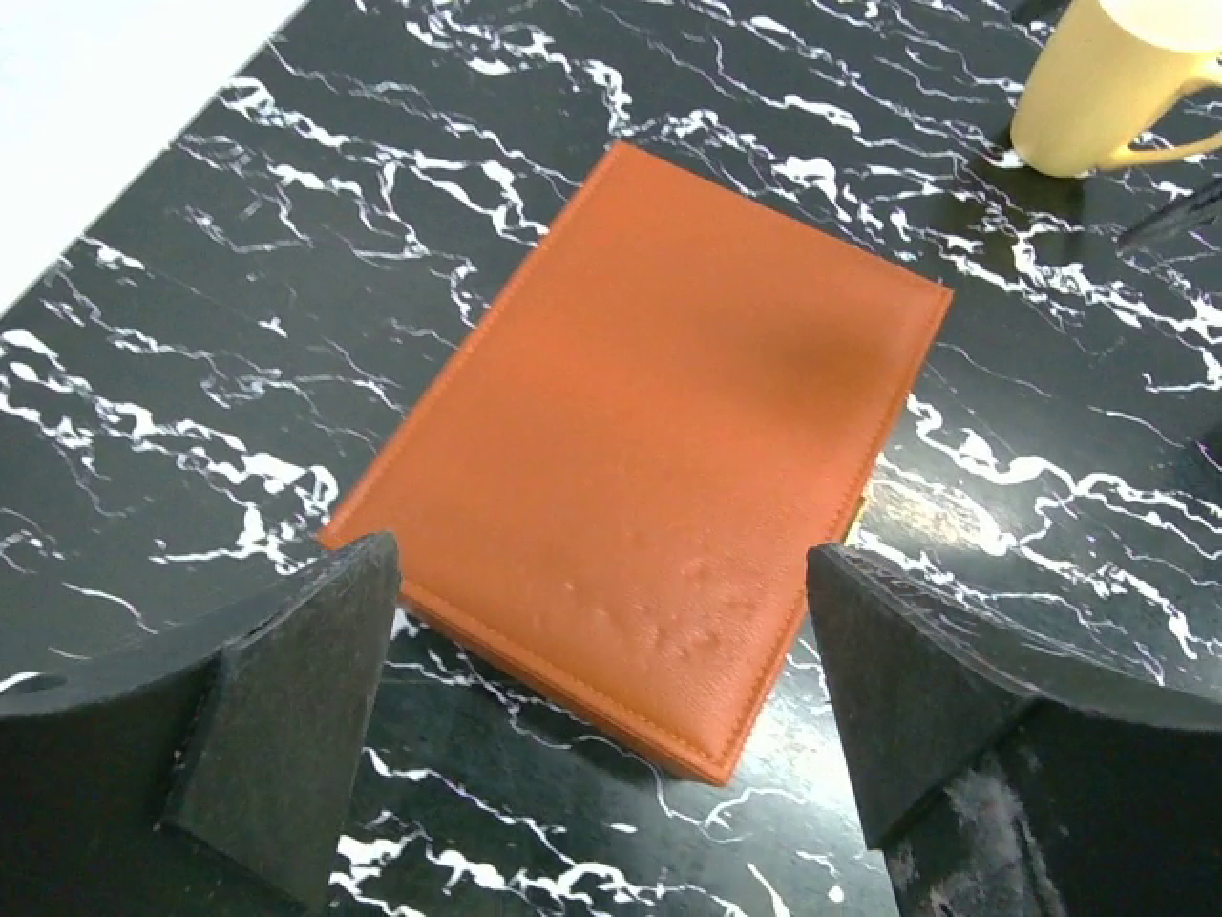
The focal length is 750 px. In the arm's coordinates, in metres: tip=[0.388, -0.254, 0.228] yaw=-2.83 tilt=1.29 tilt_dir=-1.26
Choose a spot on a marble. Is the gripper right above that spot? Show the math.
Marble: pixel (222, 352)
Where the gripper would land: (593, 665)
Gap right in the picture ~ -0.202 m
Gap up in the picture ~ 0.172 m
Picture right, in the arm's axes = (cos(yaw), sin(yaw)) = (cos(-2.83), sin(-2.83)) = (-0.952, -0.307)
Picture up, in the arm's axes = (-sin(yaw), cos(yaw)) = (0.307, -0.952)
Move = gap right * picture right + gap up * picture up = -0.202 * (-0.952, -0.307) + 0.172 * (0.307, -0.952) = (0.245, -0.102) m
New position = tip + move = (0.388, -0.254) + (0.245, -0.102) = (0.633, -0.356) m
Distance to move = sqrt(0.245**2 + (-0.102)**2) = 0.265 m
Lined up (within 0.02 m)? 0.265 >= 0.02, so no
